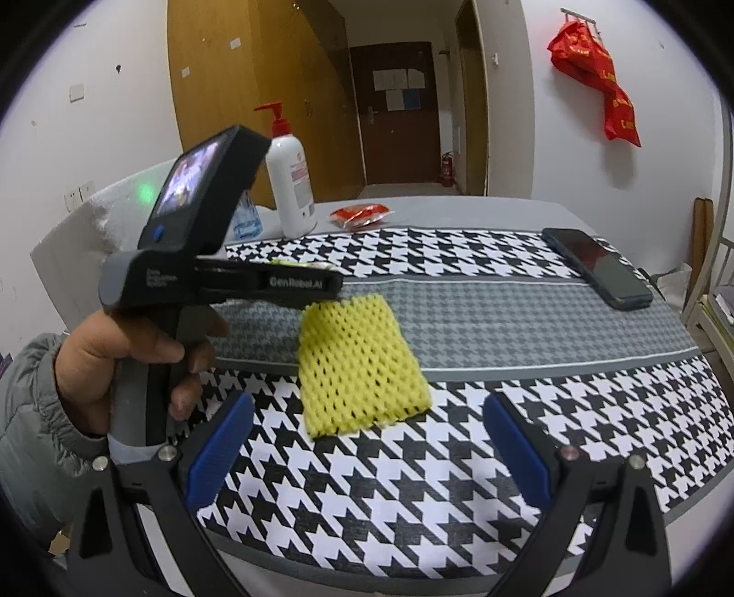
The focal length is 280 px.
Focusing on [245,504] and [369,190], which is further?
[369,190]

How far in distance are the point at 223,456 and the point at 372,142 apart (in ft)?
12.938

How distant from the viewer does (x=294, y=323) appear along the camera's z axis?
0.232 meters

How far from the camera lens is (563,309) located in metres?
0.203

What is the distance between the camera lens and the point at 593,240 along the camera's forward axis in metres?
0.274

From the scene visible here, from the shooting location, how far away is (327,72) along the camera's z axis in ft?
6.126

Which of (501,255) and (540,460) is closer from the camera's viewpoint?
(540,460)

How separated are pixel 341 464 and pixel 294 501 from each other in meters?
0.033

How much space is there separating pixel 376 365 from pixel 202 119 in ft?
5.583

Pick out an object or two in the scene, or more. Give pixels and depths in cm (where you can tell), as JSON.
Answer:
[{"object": "red bag", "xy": [596, 77]}, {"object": "dark smartphone", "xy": [599, 269], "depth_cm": 22.4}, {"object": "yellow foam net sleeve", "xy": [360, 367]}, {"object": "houndstooth table mat", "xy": [413, 481], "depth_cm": 12.0}, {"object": "grey sleeve", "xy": [27, 413]}]

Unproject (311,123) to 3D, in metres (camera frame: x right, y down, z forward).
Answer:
(-0.413, -1.394, 1.704)

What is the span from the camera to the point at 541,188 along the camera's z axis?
3.338 ft

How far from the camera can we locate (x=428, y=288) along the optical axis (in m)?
0.248

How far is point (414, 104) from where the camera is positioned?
9.350ft

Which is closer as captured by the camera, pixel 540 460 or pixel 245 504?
pixel 540 460

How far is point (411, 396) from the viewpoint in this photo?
0.151m

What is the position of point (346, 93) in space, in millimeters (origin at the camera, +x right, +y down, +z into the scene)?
(-247, -2501, 2498)

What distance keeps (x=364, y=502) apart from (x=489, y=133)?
2.116 m
